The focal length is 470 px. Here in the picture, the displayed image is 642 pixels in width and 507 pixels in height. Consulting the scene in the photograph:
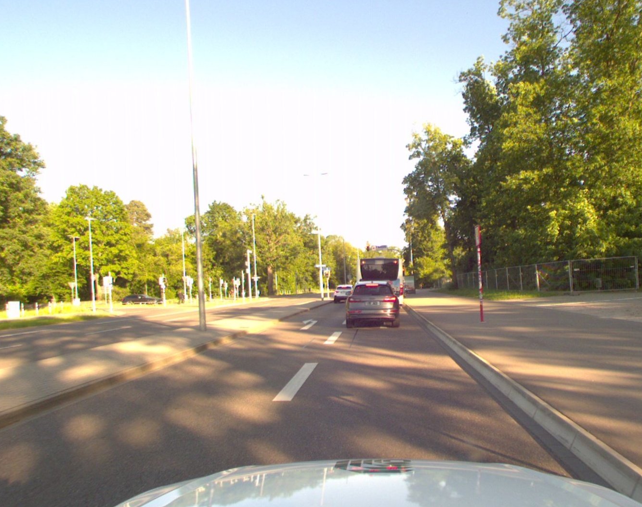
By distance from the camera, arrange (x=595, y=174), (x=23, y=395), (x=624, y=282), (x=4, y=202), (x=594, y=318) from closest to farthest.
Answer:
1. (x=23, y=395)
2. (x=594, y=318)
3. (x=624, y=282)
4. (x=595, y=174)
5. (x=4, y=202)

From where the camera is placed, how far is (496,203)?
4188cm

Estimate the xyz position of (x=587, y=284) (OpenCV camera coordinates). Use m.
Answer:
(16.40, 1.88, 26.90)

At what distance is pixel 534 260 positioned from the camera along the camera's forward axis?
30045 mm

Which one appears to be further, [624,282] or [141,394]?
[624,282]

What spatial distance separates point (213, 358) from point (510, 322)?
8.67 meters

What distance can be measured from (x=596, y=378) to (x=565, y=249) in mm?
25233

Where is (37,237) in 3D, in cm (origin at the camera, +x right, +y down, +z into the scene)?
(-2498, -125, 4483)

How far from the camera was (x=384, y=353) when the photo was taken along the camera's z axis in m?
10.2

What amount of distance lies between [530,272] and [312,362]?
96.5 ft

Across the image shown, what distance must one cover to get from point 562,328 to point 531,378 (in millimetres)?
6019

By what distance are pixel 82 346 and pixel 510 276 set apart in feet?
109

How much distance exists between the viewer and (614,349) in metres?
7.59

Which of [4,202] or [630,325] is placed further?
[4,202]

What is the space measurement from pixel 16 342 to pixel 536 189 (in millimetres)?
30090

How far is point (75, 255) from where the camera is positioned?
8341 cm

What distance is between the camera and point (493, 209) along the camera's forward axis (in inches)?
1630

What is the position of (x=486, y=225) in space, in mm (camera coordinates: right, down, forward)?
(15283, -2524, 41409)

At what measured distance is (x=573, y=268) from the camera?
89.8ft

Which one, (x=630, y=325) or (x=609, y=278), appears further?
(x=609, y=278)

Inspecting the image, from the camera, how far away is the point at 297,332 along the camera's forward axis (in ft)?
50.3

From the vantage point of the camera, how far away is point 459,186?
169 feet

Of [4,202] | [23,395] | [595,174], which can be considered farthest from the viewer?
[4,202]
